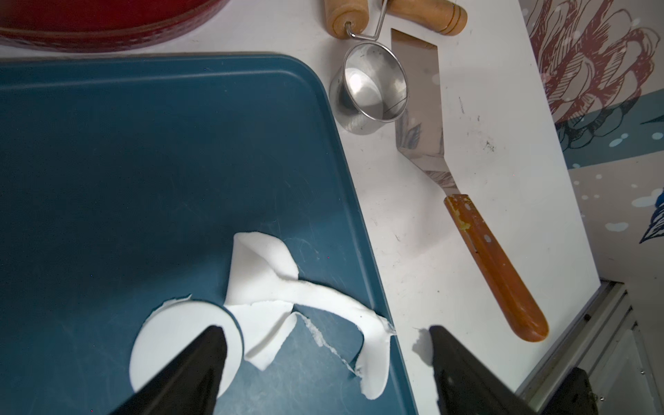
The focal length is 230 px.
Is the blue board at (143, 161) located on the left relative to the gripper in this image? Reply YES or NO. YES
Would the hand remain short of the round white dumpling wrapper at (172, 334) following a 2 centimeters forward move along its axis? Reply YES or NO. YES
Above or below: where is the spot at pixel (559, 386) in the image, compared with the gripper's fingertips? In the image, the spot at pixel (559, 386) is below the gripper's fingertips.
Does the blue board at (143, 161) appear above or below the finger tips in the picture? In the picture, the blue board at (143, 161) is above the finger tips.
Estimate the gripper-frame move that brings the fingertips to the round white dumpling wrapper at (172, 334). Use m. Move the gripper 0.100 meters left, 0.050 meters down and 0.035 meters forward.
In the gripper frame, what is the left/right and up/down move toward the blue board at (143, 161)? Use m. Aligning the claw with the blue board at (143, 161) in the gripper frame takes 0.123 meters left and 0.041 meters up.
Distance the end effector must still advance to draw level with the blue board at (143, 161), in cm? About 8.9 centimeters along the axis.
